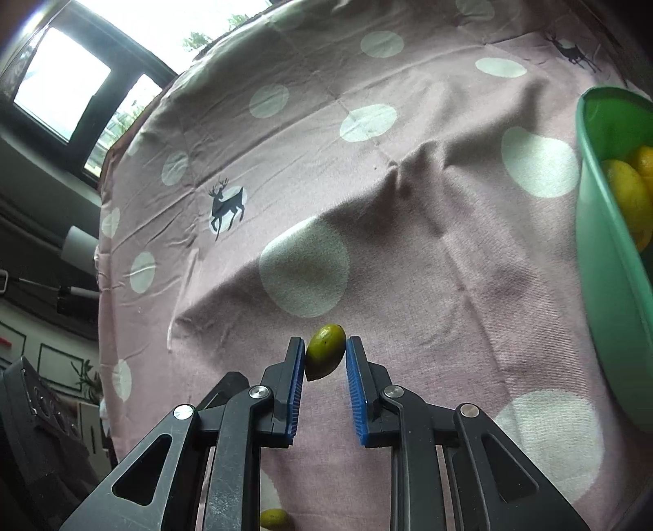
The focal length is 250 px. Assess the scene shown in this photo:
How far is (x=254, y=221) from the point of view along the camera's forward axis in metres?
0.247

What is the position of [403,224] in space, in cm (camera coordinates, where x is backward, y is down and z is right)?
(-14.6, -3.3, 4.8)

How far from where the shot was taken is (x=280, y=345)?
17.6 centimetres

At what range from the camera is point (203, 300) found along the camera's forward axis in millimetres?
206

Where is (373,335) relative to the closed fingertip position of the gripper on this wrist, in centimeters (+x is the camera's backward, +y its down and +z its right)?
(-1.5, -0.3, 2.8)

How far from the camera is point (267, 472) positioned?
14.1cm

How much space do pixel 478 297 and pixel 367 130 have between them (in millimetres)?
199

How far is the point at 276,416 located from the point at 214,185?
34.0 cm

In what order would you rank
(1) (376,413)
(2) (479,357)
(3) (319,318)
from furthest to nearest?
(3) (319,318)
(2) (479,357)
(1) (376,413)

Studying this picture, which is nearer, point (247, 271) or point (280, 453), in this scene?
point (280, 453)

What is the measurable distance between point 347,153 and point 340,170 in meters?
0.024

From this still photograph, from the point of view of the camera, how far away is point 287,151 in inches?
10.94

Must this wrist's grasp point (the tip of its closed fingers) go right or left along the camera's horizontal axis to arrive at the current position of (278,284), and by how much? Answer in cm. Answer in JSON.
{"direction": "left", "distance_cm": 3.5}

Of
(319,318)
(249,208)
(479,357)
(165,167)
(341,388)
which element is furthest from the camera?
(165,167)

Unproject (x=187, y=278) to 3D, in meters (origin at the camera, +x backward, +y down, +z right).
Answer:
(-0.274, -0.001, -0.167)

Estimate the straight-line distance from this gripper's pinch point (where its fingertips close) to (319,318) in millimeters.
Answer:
39

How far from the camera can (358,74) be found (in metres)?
0.262

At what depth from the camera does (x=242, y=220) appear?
264mm

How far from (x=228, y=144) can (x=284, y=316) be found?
0.978 feet

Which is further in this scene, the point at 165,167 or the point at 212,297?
the point at 165,167

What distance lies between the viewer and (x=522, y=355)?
78 mm

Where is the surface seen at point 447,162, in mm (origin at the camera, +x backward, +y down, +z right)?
(-125, -69, 73)

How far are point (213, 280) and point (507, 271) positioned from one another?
223 mm

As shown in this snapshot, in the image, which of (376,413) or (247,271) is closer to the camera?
(376,413)

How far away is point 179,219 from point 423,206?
35.0cm

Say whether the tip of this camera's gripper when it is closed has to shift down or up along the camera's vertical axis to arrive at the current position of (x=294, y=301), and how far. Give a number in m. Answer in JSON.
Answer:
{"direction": "up", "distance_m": 0.021}

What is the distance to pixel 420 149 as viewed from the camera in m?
0.137
